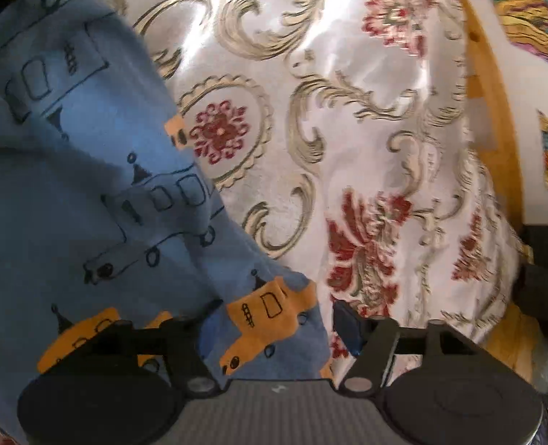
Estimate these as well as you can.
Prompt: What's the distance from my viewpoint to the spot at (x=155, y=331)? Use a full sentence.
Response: The camera is separated from the spot at (x=155, y=331) by 86 mm.

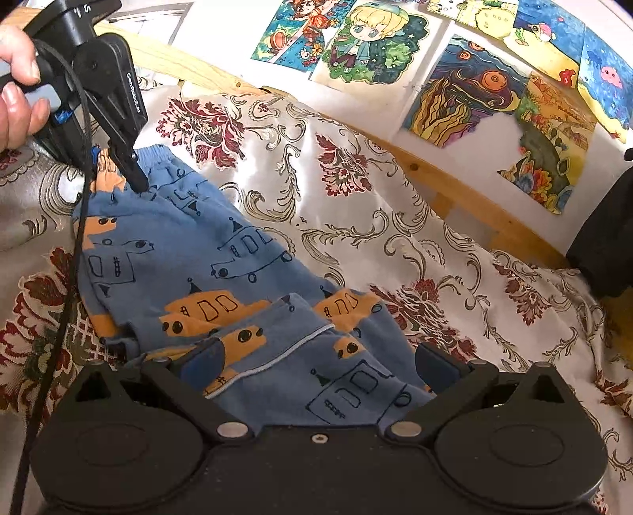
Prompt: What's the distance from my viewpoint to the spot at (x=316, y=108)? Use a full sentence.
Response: The camera is separated from the spot at (x=316, y=108) by 771 mm.

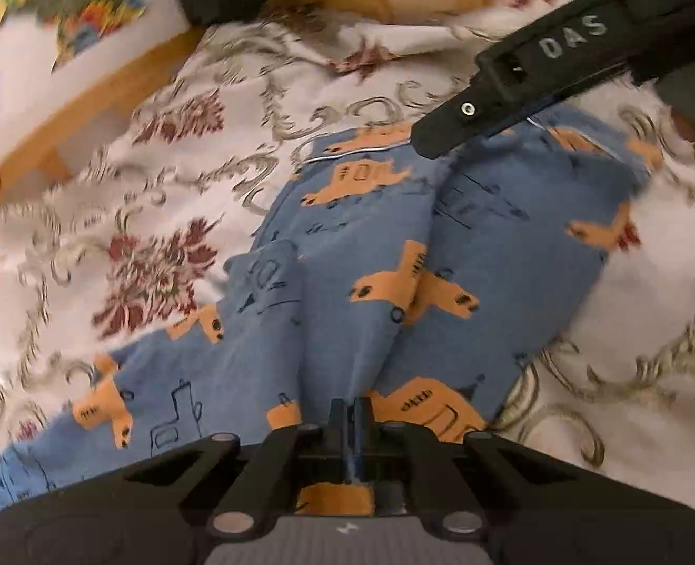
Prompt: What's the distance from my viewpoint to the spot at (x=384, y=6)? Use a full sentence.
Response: The camera is separated from the spot at (x=384, y=6) by 542 mm.

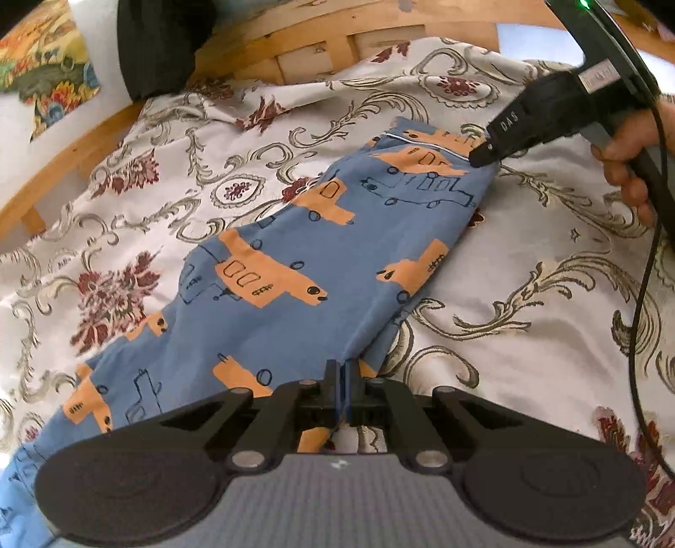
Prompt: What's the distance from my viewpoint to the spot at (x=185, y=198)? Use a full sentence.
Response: The camera is separated from the spot at (x=185, y=198) by 396 mm.

